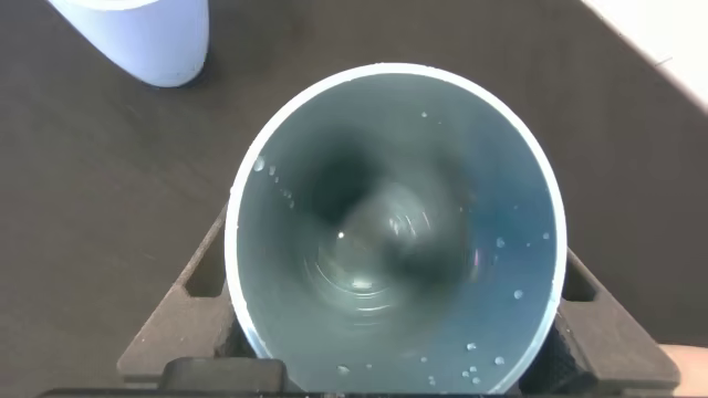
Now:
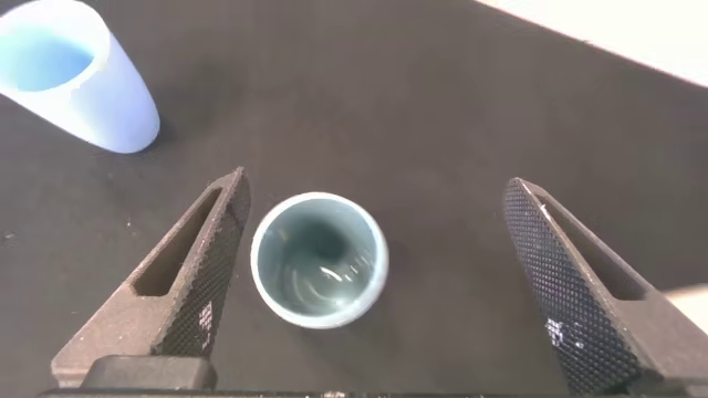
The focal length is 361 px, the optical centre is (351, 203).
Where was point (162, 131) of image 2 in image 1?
[207, 64]
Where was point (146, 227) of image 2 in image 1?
[180, 186]
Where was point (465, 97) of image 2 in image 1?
[544, 100]
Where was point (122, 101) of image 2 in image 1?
[187, 25]
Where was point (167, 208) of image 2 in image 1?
[208, 166]
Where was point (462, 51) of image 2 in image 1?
[549, 45]
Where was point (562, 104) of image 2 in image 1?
[629, 128]
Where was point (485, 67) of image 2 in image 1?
[567, 70]
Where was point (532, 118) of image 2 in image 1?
[601, 138]
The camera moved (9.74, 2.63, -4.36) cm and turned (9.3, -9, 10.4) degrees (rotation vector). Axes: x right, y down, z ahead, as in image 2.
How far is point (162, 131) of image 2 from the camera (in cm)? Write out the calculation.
In image 1: (207, 64)
Lens distortion: small
Without the rotation = (207, 64) rotated by (-9.3, 9, -10.4) degrees = (258, 153)
Shift in x = 258 - 162 = 96 px
Pixels from centre = 258 - 351 = -93 px
Depth = (focal length × move right - pixels from centre × move ahead) / shift = (361 × 9.74 - (-93) × (-4.36)) / 96 = (3516.14 - 405.48) / 96 = 3110.66 / 96 = 32.4 cm
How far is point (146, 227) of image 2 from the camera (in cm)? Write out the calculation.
In image 1: (180, 186)
Lens distortion: small
Without the rotation = (180, 186) rotated by (-9.3, 9, -10.4) degrees = (248, 269)
Shift in x = 248 - 146 = 102 px
Pixels from centre = 248 - 351 = -103 px
Depth = (focal length × move right - pixels from centre × move ahead) / shift = (361 × 9.74 - (-103) × (-4.36)) / 102 = (3516.14 - 449.08) / 102 = 3067.06 / 102 = 30.1 cm
